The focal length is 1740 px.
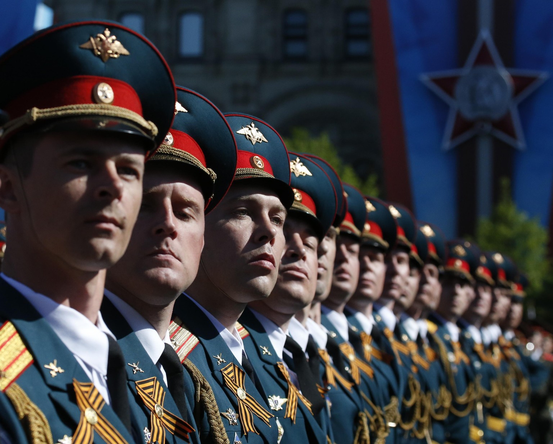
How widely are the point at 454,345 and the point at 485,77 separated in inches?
1392

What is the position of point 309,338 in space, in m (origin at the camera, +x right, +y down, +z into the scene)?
(0.17, 0.60, 8.87)

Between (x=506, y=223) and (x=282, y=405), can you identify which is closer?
(x=282, y=405)

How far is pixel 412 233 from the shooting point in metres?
14.2

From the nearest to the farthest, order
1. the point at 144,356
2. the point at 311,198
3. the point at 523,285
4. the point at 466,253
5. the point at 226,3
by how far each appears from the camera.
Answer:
the point at 144,356, the point at 311,198, the point at 466,253, the point at 523,285, the point at 226,3

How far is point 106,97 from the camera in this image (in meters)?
4.32

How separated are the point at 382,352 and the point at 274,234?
4.92 meters

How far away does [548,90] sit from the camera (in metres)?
50.4

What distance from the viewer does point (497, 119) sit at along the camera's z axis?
5109cm

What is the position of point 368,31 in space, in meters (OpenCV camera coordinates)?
(3.27, -6.76, 61.53)

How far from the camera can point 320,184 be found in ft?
29.3

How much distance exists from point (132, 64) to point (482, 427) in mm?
12710

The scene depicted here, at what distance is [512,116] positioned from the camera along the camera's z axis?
51.1m

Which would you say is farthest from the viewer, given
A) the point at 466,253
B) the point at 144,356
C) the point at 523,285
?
the point at 523,285

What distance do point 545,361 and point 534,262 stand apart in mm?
15684

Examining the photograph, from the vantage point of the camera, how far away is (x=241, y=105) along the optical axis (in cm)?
5975

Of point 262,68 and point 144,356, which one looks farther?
point 262,68

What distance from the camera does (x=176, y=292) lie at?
5.28 m

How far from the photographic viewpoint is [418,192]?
170 feet

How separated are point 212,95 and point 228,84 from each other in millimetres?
687

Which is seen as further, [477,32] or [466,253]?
[477,32]

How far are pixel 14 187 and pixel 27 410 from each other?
0.61 metres

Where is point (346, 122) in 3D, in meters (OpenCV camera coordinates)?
(2.40, -3.39, 59.53)
